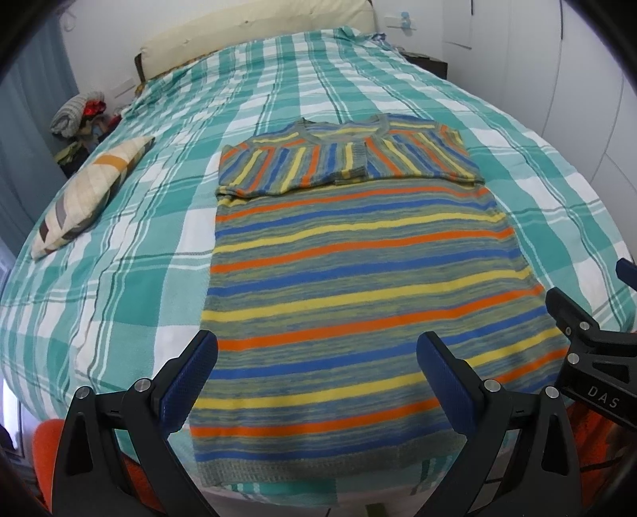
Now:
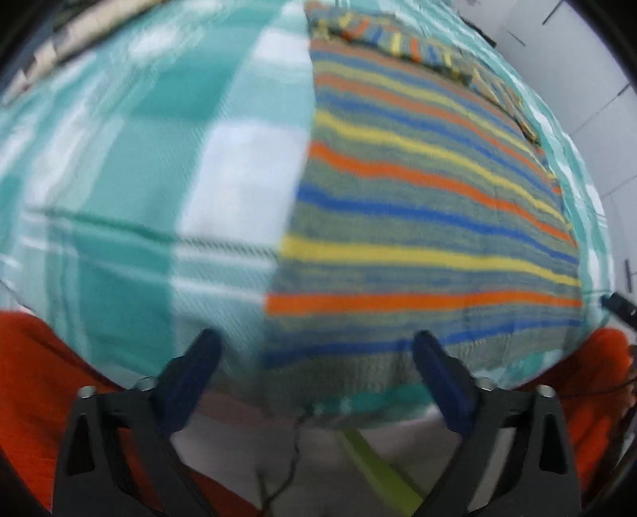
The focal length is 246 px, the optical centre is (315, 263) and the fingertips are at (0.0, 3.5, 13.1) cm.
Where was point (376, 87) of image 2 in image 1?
[255, 256]
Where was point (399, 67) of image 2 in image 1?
[287, 206]
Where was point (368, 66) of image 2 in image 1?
[255, 227]
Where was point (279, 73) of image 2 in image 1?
[193, 259]
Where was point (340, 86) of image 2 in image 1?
[224, 271]
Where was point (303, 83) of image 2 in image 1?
[207, 266]
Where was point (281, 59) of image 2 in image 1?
[195, 243]
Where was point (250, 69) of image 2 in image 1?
[175, 264]
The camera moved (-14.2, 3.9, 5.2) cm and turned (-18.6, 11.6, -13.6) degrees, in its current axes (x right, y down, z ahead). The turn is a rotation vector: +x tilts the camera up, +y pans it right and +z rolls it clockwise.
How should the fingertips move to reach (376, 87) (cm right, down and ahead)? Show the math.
In image 1: (255, 256)
Lens distortion: too large to triangulate
Depth ≈ 15.4 cm
Right of the camera ≈ 4.8 cm
Down from the camera ≈ -13.9 cm
From the fingertips = (right, down, depth) − fingertips = (4.8, -13.9, 15.4) − (0.0, 3.5, 13.1) = (4.8, -17.4, 2.3) cm
Would the fingertips close on that exact spot? no
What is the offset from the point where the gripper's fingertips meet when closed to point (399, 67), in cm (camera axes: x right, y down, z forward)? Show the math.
In image 1: (287, 206)
Lens distortion: too large to triangulate
Depth ≈ 17.7 cm
Right of the camera ≈ 8.4 cm
Down from the camera ≈ -19.6 cm
From the fingertips = (right, down, depth) − fingertips = (8.4, -19.6, 17.7) − (0.0, 3.5, 13.1) = (8.4, -23.1, 4.6) cm
Would the fingertips close on that exact spot? no
